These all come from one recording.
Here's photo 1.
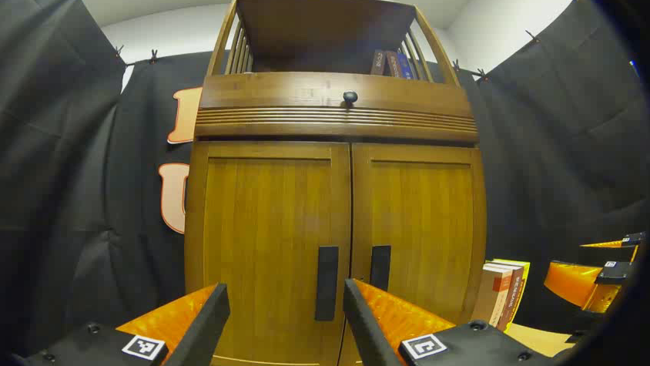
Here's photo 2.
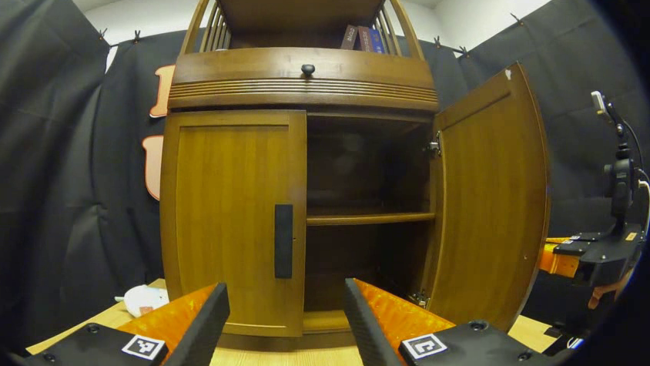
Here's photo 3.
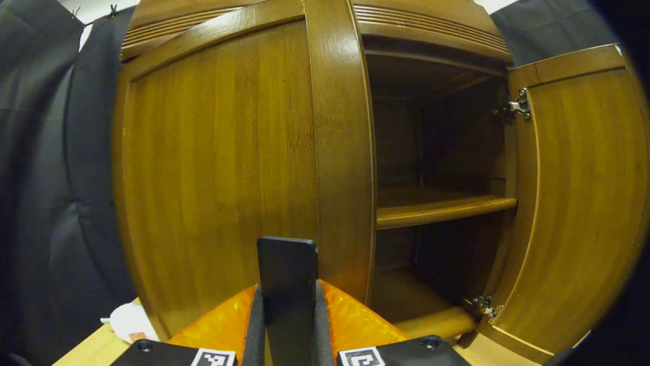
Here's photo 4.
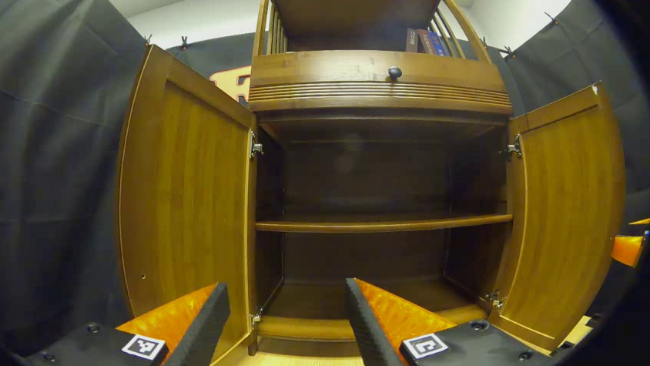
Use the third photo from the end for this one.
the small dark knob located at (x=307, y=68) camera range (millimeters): 413
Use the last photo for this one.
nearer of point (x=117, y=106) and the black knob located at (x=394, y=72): black knob located at (x=394, y=72)
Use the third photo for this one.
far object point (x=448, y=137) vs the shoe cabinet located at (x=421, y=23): point (x=448, y=137)
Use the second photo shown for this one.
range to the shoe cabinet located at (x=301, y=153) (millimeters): 433
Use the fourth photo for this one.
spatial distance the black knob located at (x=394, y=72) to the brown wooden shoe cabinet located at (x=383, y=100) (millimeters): 68
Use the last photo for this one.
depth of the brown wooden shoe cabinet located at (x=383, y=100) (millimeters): 421
